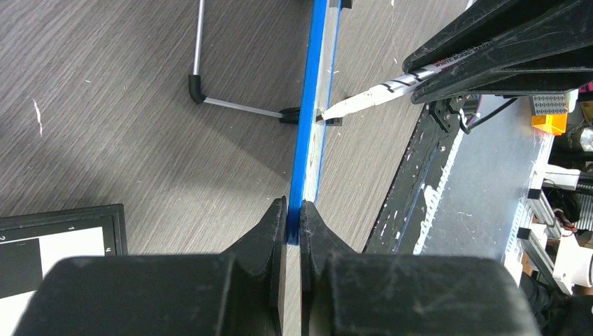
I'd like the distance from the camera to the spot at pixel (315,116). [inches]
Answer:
5.7 in
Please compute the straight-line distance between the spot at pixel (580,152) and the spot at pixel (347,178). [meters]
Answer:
3.673 m
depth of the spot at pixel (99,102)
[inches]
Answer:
9.2 in
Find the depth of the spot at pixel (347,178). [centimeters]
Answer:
39.7 cm
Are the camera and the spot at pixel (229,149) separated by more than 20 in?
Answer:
No
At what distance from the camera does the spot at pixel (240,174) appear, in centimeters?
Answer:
30.8 cm
